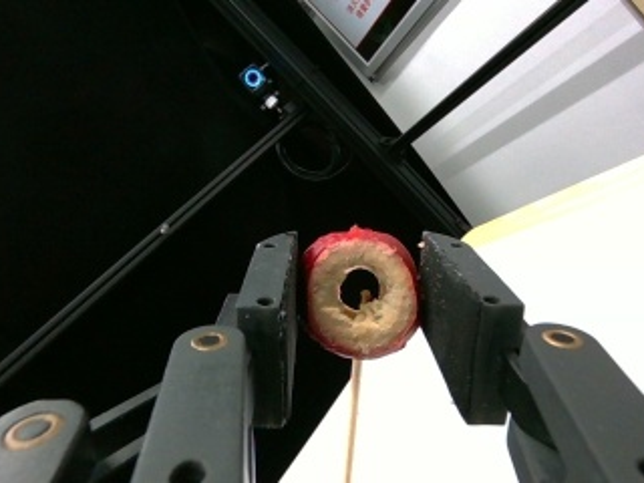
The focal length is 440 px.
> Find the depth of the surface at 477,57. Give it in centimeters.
Roughly 140.7 centimeters.
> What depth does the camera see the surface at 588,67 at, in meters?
I'd say 1.303 meters.
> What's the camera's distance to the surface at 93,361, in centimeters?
It's about 97.7 centimeters away.
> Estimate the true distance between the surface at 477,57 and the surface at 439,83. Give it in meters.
About 0.157 meters, straight-line.
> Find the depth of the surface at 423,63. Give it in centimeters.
152.3 centimeters or so.
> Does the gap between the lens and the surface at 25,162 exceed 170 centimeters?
No
